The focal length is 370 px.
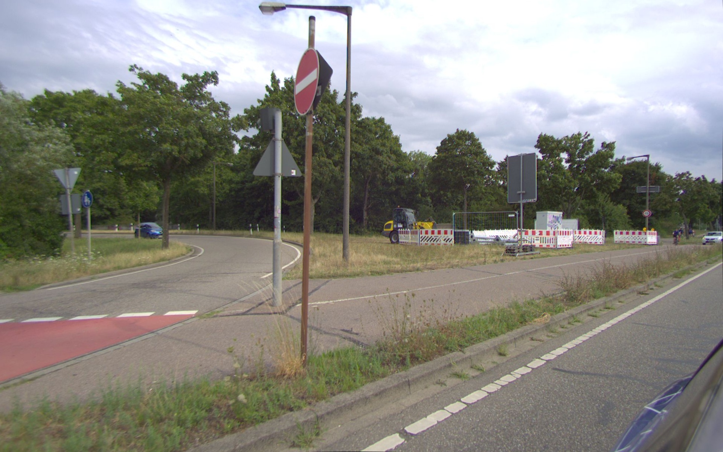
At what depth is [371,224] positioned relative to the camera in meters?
45.7

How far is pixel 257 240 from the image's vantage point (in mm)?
28257

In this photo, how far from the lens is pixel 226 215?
180 feet

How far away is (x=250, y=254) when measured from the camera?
18148 millimetres

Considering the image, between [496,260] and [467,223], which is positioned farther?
[467,223]

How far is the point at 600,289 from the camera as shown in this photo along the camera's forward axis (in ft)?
25.8

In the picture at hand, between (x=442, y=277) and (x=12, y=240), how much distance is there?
1776cm

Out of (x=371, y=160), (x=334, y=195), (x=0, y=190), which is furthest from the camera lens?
(x=334, y=195)

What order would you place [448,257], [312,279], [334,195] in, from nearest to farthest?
[312,279], [448,257], [334,195]

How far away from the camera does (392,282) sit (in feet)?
28.7

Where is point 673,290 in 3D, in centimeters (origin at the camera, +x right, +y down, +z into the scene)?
(735, 155, 867)

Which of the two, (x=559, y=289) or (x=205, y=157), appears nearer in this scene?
(x=559, y=289)

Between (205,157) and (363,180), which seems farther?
(363,180)

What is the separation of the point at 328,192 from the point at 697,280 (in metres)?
44.9

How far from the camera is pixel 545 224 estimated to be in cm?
2093

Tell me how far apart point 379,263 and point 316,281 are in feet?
9.41

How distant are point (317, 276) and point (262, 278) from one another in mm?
1404

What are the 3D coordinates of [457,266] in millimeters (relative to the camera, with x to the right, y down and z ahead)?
(3026, 1301, 11236)

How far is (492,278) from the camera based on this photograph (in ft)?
30.3

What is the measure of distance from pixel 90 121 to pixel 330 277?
55.6ft

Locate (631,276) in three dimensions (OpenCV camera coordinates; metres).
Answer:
(7.08, 1.35, 9.65)

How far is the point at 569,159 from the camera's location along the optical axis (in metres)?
43.1

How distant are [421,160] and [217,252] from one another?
4359 centimetres
